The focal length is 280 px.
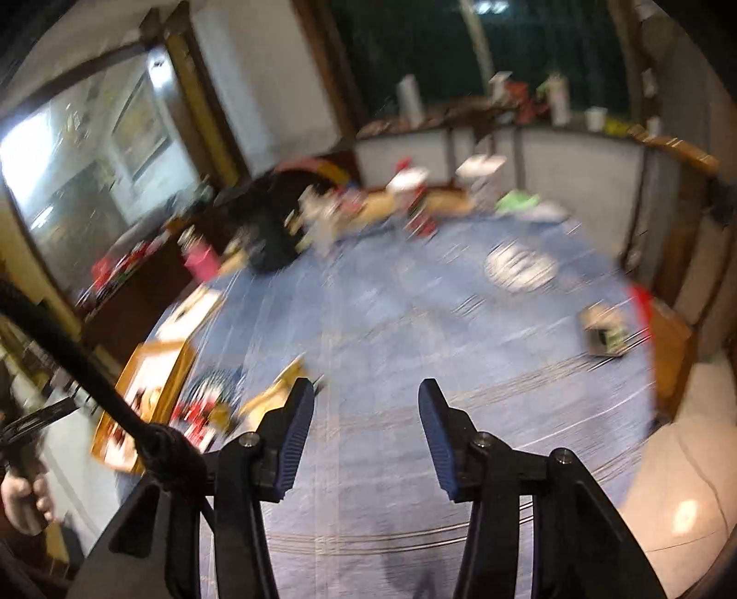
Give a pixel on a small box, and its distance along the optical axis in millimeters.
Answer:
(603, 331), 302 millimeters

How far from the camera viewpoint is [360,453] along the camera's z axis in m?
0.293

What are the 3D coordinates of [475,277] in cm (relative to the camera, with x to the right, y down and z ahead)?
(18.5, -5.9, 45.3)

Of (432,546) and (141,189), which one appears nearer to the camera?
(432,546)

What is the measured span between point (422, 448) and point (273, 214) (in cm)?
55.1

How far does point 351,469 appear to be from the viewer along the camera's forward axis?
0.280 meters

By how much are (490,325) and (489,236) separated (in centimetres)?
23.3

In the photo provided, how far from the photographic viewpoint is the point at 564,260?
42.9 centimetres

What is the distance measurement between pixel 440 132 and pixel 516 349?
1320 millimetres

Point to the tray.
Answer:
(172,363)

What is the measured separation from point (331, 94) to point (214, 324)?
4.784ft

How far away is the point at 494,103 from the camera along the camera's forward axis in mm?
983

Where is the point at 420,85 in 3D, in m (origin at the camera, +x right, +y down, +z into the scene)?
(0.289, -1.191, 1.124)

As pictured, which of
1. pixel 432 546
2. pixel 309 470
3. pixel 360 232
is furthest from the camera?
pixel 360 232

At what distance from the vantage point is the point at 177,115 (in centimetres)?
116.8

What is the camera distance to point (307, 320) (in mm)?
491

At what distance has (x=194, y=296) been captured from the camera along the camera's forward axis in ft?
2.248

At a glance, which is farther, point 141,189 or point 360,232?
point 141,189

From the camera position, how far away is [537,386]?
0.288 meters
